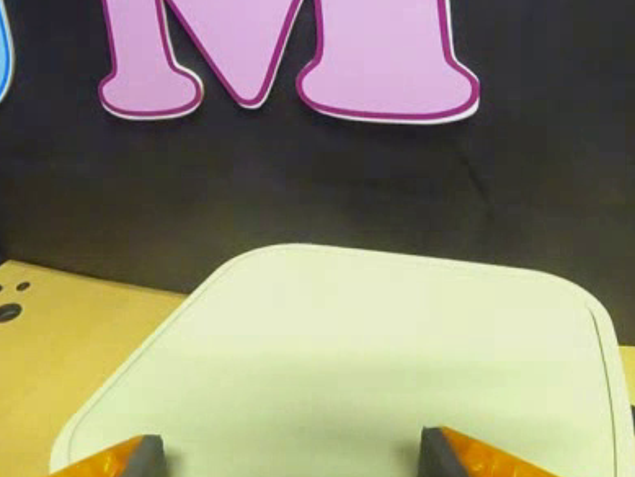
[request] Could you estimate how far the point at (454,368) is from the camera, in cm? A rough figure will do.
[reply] 19 centimetres from the camera.
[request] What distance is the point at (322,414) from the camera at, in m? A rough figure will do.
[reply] The point at (322,414) sits about 0.17 metres away.
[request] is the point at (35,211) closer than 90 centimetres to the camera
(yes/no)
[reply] yes
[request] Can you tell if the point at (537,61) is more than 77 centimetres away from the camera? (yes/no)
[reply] no
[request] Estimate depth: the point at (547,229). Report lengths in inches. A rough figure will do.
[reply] It's 17 inches away.
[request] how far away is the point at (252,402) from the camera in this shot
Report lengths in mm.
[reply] Its depth is about 175 millimetres.
